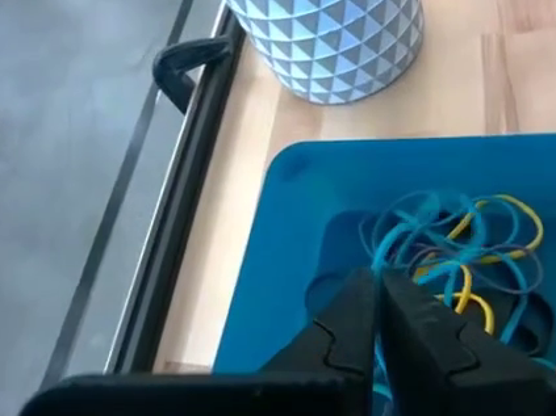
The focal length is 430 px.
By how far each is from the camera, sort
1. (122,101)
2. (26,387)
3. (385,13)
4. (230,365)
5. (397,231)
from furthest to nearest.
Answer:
(122,101)
(26,387)
(385,13)
(397,231)
(230,365)

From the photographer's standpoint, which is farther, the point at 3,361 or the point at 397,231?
the point at 3,361

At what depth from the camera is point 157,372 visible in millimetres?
295

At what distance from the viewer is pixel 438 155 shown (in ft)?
0.686

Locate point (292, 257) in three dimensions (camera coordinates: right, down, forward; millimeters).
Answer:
(9, 30, 258)

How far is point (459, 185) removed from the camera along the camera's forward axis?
22.5 centimetres

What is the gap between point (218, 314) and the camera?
0.293m

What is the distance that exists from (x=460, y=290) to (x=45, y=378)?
1624 mm

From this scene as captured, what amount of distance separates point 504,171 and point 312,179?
0.109m

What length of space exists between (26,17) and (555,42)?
129.63 inches

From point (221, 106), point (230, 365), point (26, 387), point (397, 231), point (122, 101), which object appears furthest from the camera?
point (122, 101)

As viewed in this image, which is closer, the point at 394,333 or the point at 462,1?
the point at 394,333

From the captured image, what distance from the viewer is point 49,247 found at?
1.783 meters

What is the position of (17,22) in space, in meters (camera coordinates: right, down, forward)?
(-1.599, -1.153, 2.884)

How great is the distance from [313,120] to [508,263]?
0.186 metres

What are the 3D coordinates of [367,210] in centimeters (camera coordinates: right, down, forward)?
(5.9, 0.2, 27.3)

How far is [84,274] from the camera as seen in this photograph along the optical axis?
5.338ft

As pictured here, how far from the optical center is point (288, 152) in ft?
0.803

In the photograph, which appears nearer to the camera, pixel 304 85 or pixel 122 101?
pixel 304 85

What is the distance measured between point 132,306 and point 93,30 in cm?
252.1

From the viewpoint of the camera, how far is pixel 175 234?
33.0 cm

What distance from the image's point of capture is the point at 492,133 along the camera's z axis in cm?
26.1

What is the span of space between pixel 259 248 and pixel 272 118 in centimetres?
15.5
